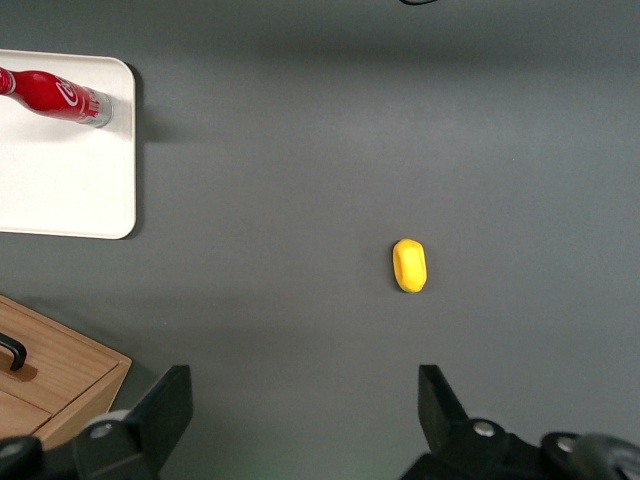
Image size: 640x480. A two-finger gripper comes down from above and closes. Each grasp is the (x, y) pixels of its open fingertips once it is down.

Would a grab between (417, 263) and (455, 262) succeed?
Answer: No

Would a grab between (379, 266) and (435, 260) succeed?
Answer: Yes

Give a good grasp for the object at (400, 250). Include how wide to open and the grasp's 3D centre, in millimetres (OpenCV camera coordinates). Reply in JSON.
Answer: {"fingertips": [[387, 264], [428, 262]], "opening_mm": 65, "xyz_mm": [128, 36, 597]}

